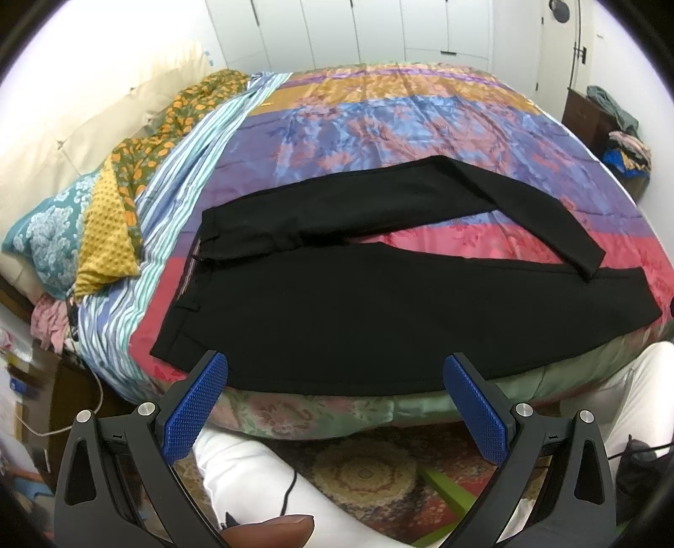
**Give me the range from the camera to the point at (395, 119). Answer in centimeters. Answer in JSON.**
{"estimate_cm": 65.2}

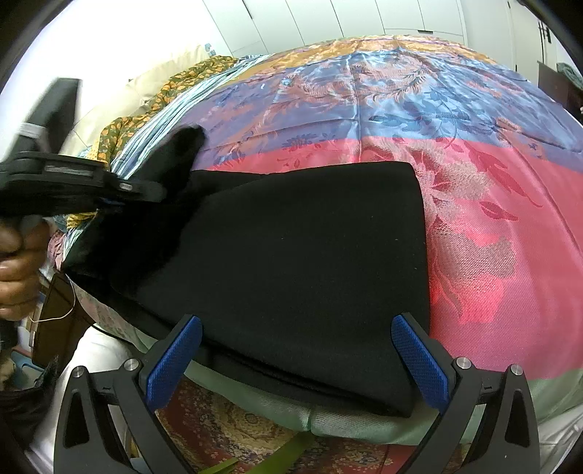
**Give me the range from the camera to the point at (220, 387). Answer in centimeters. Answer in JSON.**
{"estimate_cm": 14.4}

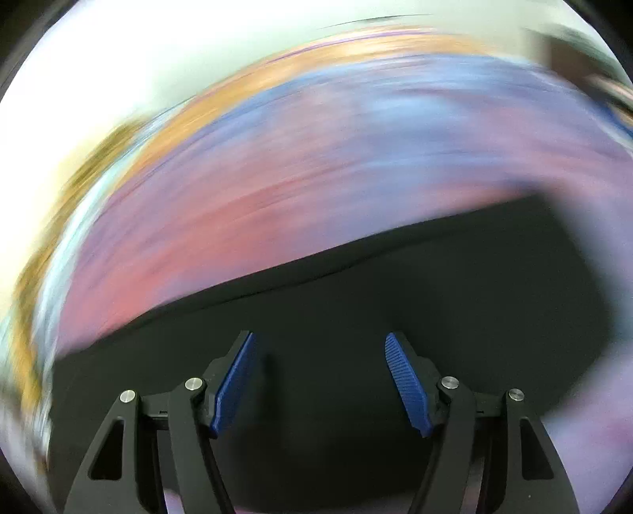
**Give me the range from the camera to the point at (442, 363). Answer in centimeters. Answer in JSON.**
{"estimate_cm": 9.7}

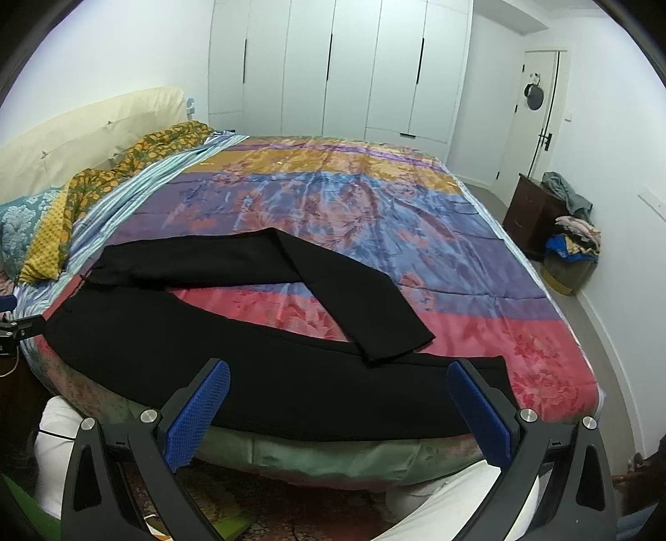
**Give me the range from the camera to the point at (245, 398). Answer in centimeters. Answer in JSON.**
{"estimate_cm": 30.2}

